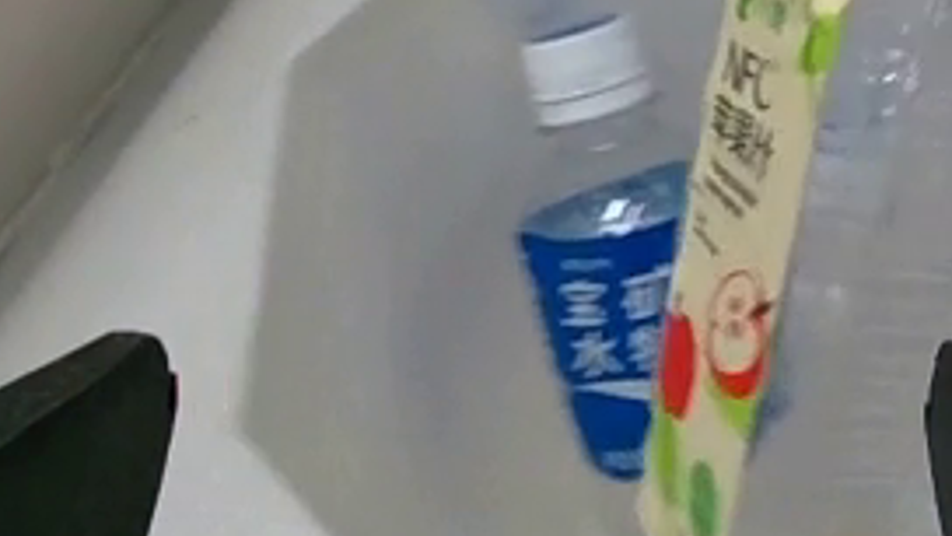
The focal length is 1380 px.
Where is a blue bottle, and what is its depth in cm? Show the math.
Location: (603, 211)
Endpoints: (598, 470), (607, 18)
Span in the image = sqrt((607 - 598)**2 + (470 - 18)**2) = 452 px
Real span ~ 11.7 cm
Distance from the camera = focal length * real span / span in the image = 1380 * 11.7 / 452 = 35.7 cm
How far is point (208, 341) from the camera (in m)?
0.60
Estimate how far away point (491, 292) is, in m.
0.36
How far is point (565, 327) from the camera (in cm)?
35.8
